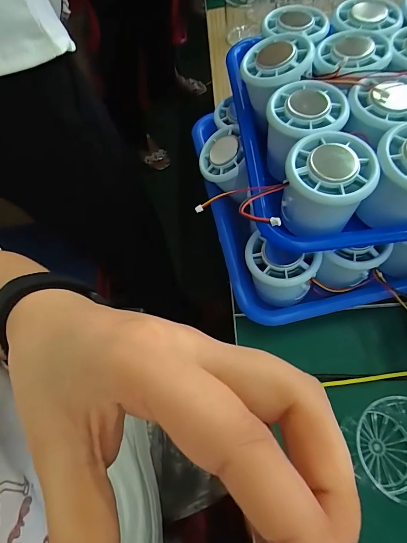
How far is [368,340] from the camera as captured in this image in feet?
0.949

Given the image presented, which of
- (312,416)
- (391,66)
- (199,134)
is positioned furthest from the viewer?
(199,134)

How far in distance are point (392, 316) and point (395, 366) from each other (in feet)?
0.141

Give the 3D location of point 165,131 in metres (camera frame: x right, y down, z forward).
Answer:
(-0.158, -0.575, 1.398)

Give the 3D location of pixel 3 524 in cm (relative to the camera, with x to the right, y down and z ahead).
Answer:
(-13.2, 16.6, 22.3)

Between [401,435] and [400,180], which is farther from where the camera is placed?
[401,435]

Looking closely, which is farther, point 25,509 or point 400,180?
point 25,509

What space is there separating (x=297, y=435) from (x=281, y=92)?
0.244 metres

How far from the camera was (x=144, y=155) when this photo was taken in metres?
1.370

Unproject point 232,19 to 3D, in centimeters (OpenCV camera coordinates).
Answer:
(4.4, -37.7, 50.9)

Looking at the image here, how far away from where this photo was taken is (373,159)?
216 millimetres

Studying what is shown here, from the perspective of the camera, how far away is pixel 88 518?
0.098 m

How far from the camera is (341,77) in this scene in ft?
0.827

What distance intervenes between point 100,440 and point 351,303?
8.87 inches

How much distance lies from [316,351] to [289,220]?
116 millimetres

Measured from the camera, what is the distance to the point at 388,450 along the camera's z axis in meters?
0.248

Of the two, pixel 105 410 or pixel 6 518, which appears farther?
pixel 6 518

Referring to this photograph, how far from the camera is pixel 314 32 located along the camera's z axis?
0.292 m

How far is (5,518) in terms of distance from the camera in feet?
0.736

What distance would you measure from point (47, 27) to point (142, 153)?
1.077 m

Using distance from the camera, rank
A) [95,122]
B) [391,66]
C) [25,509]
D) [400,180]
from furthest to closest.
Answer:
[95,122]
[391,66]
[25,509]
[400,180]

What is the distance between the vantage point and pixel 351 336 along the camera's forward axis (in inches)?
11.52

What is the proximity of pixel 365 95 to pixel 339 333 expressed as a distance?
7.37 inches
